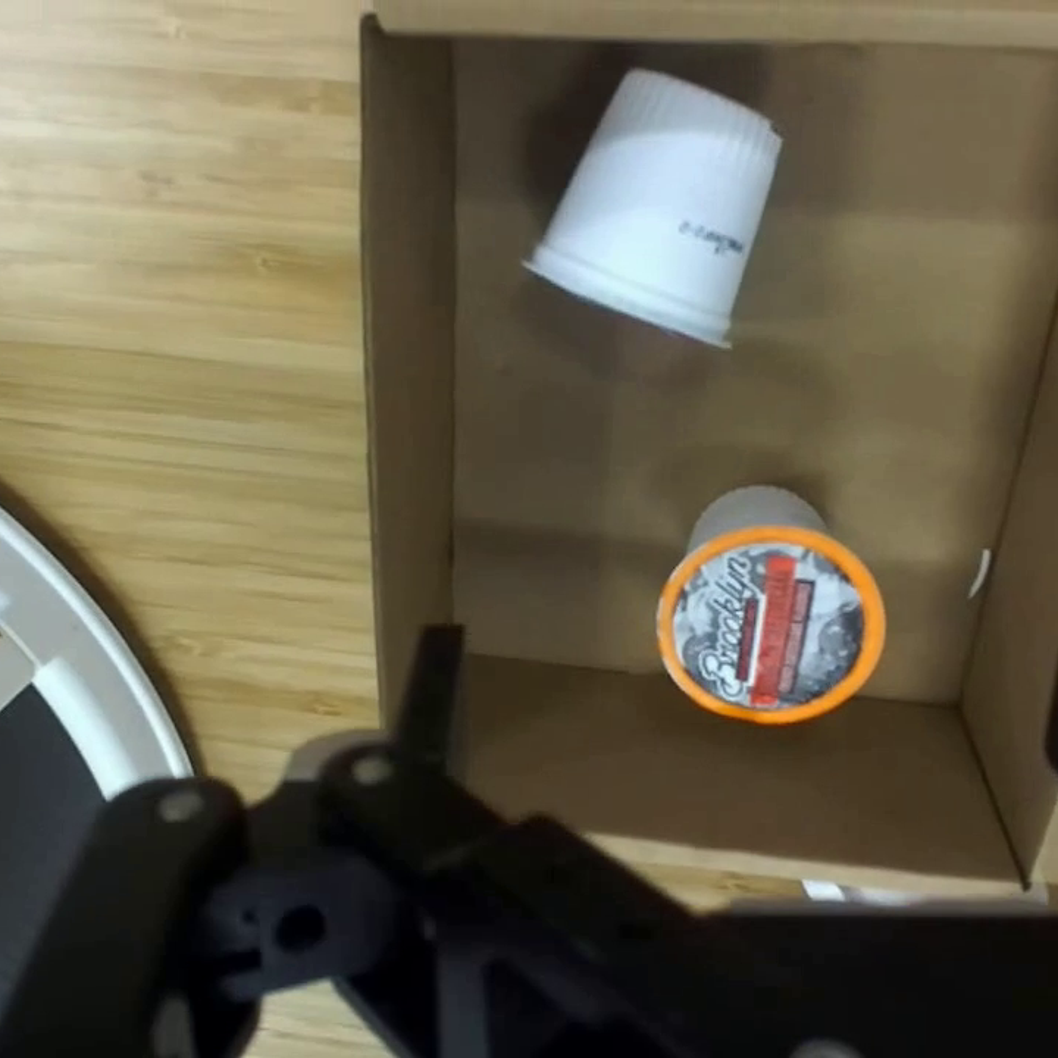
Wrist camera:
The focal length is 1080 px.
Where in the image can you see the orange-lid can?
772,625
